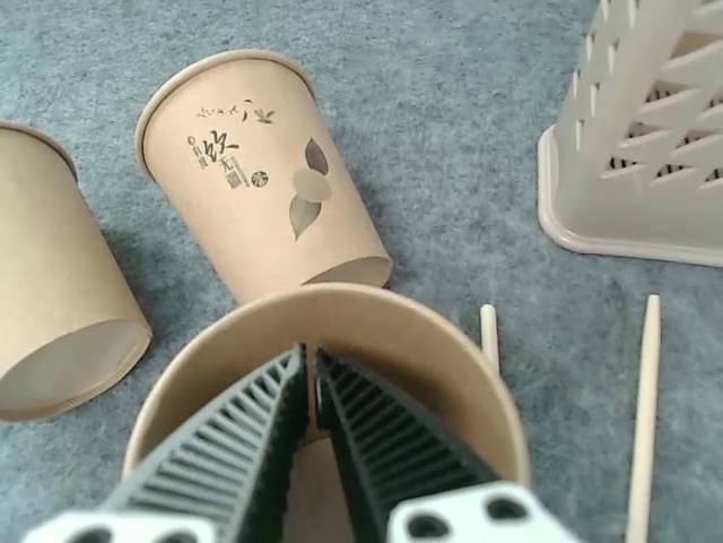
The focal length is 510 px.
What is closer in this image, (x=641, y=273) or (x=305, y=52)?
(x=641, y=273)

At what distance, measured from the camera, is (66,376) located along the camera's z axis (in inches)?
6.93

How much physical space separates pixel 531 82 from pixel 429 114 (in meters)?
0.057

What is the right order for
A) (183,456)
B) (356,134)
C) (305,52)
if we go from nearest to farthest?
(183,456) → (356,134) → (305,52)

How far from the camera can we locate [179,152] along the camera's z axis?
17.4cm

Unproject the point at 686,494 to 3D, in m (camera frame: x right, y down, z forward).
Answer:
(0.110, 0.074, 0.171)

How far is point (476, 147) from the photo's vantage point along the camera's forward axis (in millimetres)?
247

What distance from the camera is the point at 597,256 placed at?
0.706 feet

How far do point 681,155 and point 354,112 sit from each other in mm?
152

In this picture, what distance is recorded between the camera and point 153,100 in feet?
0.586

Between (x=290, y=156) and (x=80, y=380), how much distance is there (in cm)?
11.2

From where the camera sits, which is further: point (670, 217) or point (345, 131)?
point (345, 131)

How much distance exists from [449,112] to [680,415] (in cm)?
16.8

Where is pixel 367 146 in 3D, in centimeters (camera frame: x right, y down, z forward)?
(0.4, -6.2, 25.2)

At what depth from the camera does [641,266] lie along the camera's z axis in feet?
0.695

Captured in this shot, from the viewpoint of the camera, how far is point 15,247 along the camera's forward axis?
0.524 feet

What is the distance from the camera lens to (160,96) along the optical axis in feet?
0.581

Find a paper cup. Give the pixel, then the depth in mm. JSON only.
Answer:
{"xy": [340, 322], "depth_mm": 125}
